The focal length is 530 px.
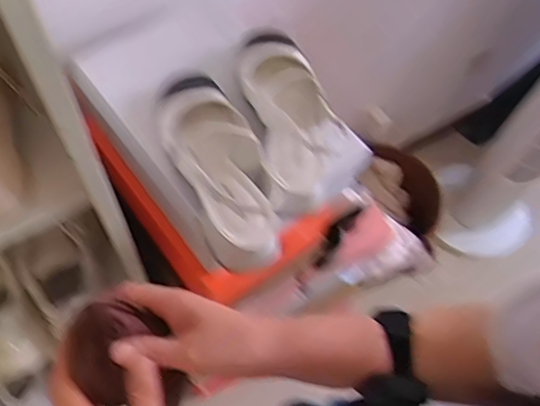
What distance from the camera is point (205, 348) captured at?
1.219 feet

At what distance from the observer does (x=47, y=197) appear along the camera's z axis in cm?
39.7

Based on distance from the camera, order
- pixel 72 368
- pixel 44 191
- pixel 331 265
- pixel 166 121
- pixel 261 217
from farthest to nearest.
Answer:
pixel 331 265, pixel 166 121, pixel 261 217, pixel 44 191, pixel 72 368

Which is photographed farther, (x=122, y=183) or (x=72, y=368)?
(x=122, y=183)

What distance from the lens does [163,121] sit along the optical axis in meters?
0.568

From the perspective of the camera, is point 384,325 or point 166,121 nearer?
point 384,325

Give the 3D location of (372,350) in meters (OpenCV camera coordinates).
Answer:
(0.072, 0.107, 0.399)

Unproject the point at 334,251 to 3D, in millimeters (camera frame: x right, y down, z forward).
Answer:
(97, 77, 865)

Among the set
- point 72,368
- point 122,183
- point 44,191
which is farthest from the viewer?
point 122,183

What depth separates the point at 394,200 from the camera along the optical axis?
5.219ft

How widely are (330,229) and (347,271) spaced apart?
255mm

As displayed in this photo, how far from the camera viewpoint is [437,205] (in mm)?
1647

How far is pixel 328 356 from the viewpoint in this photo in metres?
0.394

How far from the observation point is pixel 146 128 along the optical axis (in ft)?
1.841

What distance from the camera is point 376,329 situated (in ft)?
1.335

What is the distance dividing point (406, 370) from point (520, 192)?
133.3 centimetres

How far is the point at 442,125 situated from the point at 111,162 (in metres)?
1.625

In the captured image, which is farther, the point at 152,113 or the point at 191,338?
the point at 152,113

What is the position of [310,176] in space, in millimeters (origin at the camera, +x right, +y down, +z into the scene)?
(37, -26, 534)

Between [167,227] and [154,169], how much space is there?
9.2cm

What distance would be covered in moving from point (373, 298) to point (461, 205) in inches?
20.70

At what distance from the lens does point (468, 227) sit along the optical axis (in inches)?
67.76

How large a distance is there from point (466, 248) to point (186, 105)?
1440 millimetres
